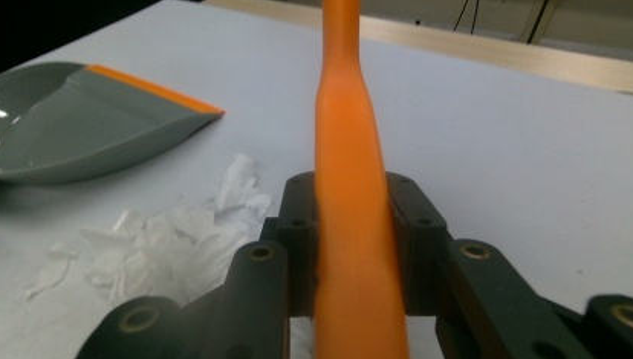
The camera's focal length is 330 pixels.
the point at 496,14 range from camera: 118.7 cm
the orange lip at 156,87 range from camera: 29.8 cm
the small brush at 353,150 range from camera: 9.2 cm
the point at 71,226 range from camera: 20.0 cm
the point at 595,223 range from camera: 17.8 cm
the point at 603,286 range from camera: 15.5 cm
